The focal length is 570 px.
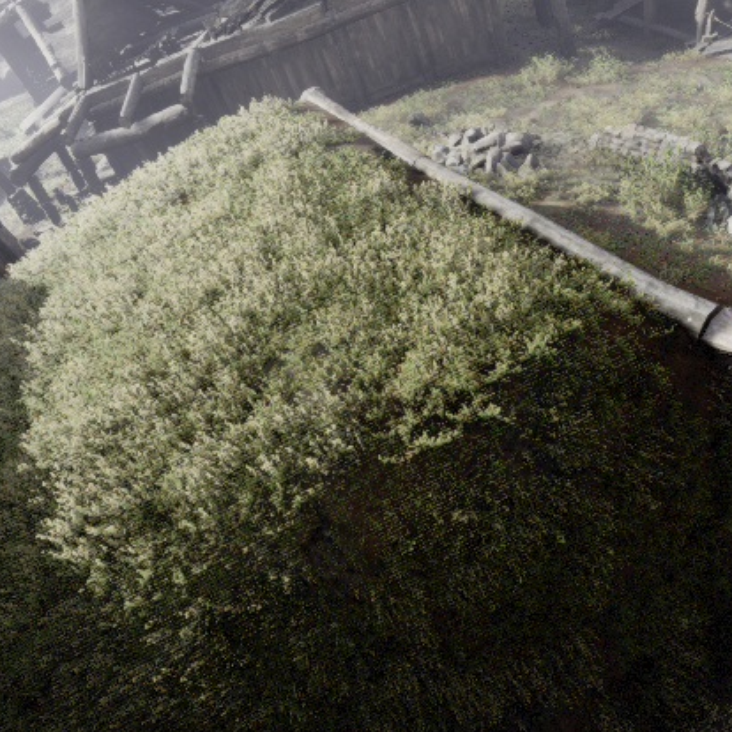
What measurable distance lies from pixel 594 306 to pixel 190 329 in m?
3.45

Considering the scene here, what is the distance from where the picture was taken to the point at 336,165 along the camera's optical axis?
647cm

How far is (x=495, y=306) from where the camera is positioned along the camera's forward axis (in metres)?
4.29

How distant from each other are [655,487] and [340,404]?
93.1 inches

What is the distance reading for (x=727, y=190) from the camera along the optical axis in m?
10.1

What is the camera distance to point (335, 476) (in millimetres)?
4070

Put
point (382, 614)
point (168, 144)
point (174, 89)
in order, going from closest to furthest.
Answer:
point (382, 614)
point (174, 89)
point (168, 144)

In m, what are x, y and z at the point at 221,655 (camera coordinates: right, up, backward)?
(-0.93, -1.87, -3.89)

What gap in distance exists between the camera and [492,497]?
12.8ft

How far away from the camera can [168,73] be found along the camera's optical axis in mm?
18759

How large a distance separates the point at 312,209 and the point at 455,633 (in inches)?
159

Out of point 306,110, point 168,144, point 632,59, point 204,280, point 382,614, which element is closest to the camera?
point 382,614

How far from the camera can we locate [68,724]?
393 centimetres

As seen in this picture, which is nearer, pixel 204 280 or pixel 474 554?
pixel 474 554

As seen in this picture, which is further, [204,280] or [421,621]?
[204,280]

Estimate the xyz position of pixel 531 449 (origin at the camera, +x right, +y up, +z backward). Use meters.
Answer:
(1.16, -0.57, -3.94)

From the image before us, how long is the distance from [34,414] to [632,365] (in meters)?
5.14

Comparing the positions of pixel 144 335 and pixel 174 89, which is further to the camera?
pixel 174 89

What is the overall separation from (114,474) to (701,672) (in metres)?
4.78

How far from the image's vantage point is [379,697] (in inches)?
155

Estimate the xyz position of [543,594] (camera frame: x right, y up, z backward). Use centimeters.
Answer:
(127, -161, -409)

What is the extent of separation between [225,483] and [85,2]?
24334mm

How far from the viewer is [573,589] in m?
4.10
